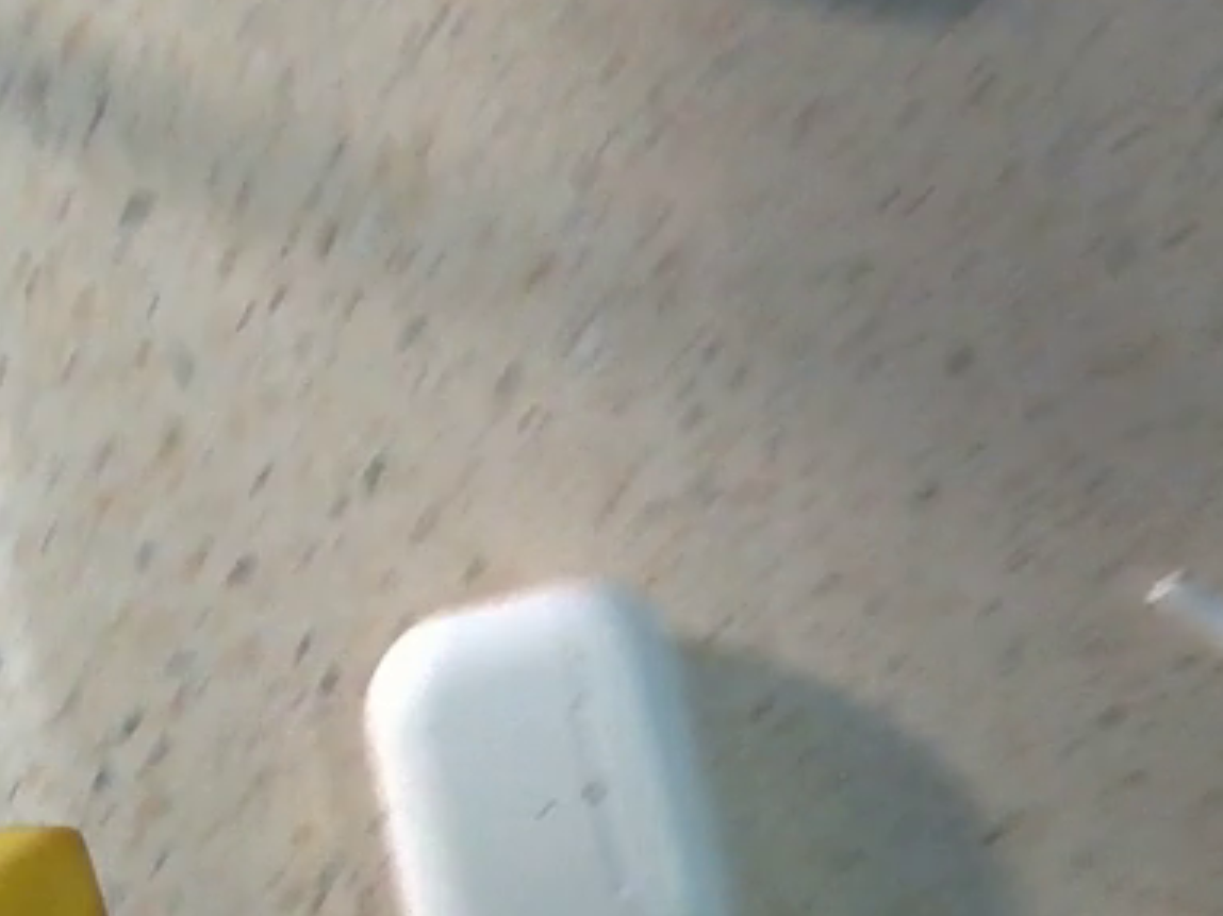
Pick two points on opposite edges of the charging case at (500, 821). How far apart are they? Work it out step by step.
Physical size ≈ 4.4 cm
Opposite edges: (389, 844), (705, 781)
Size in the image = sqrt((705 - 389)^2 + (844 - 781)^2) = 322 px
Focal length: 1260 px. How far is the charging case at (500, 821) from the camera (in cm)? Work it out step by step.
Distance = focal length * physical size / size in the image = 1260 * 4.4 / 322 = 17.2 cm
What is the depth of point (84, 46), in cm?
20.7
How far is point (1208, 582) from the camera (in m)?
0.207
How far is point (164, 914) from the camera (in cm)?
17.6
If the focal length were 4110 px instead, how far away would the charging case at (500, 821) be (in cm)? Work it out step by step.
Distance = focal length * physical size / size in the image = 4110 * 4.4 / 322 = 56.2 cm
